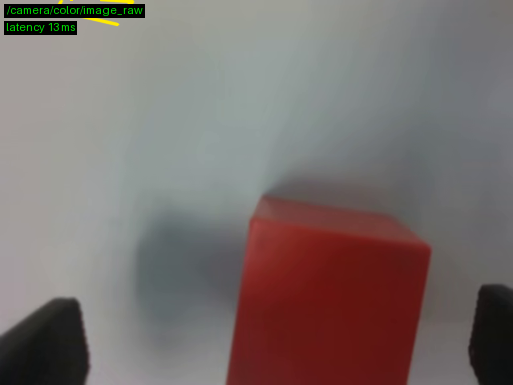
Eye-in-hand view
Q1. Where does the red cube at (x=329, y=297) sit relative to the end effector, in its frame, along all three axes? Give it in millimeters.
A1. right: 13, up: 11 and back: 9

